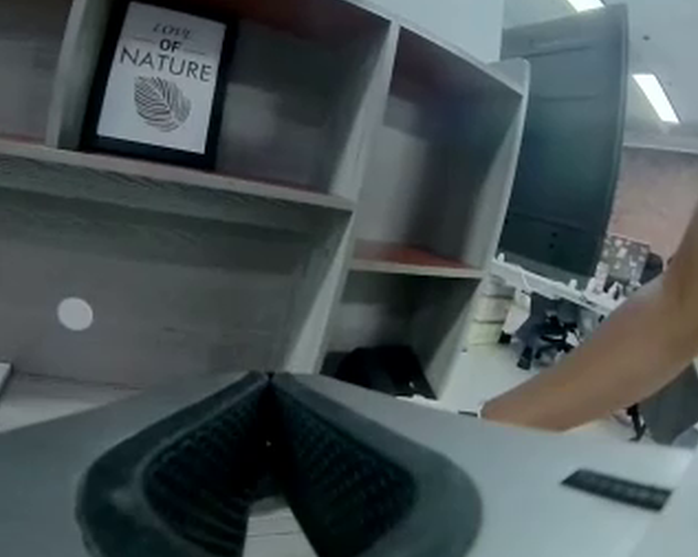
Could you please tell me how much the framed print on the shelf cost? Sorry, the photo can't show its price.
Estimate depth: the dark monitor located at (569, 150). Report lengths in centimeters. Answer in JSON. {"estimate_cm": 80.1}
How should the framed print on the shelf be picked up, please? Please hold it gently but firmly by the outer edges of its frame, without pressing on the front.
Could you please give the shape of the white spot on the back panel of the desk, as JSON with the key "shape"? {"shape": "round"}
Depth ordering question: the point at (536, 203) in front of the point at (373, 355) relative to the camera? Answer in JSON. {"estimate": false}
